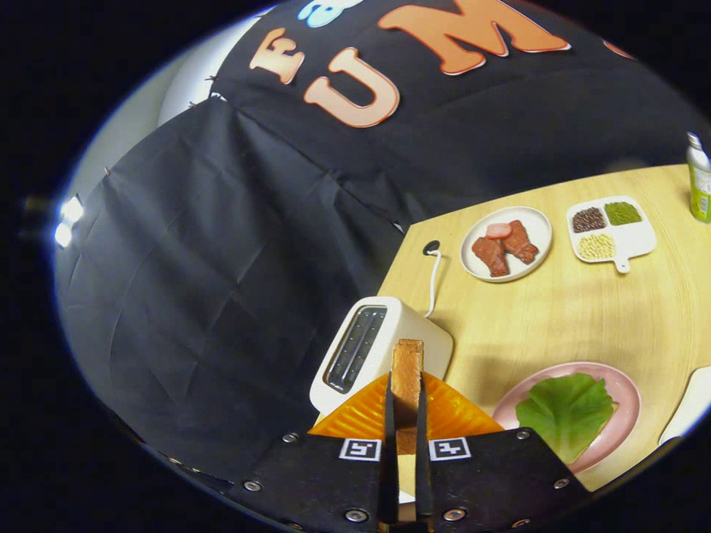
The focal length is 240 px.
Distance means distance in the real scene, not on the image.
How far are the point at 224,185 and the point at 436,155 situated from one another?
800mm

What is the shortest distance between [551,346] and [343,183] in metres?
0.984

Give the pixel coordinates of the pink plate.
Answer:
(626,391)

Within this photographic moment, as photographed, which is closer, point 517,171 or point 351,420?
point 351,420

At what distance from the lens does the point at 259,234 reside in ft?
2.906

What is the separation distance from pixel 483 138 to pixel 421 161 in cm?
24.1

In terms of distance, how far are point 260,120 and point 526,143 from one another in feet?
3.512

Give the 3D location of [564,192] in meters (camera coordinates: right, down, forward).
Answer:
(0.457, -0.205, 0.375)

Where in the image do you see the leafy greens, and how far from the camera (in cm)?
(567, 411), 13.8 cm

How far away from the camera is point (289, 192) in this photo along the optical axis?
0.983 meters

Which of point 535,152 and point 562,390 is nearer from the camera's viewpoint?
point 562,390

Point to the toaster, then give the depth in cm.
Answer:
(401,325), 29.1 cm

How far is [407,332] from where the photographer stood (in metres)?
0.296

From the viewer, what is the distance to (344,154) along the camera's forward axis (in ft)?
2.859

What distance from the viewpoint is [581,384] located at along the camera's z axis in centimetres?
15.2

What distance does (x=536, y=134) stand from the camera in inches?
15.31

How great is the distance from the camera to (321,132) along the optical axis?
0.809 m

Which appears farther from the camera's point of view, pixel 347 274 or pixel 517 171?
pixel 347 274

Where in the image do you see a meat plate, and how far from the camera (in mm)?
(541, 221), 368 mm

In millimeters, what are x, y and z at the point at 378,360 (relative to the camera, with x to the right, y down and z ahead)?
(23, 123, 260)

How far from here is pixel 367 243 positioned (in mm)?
1063
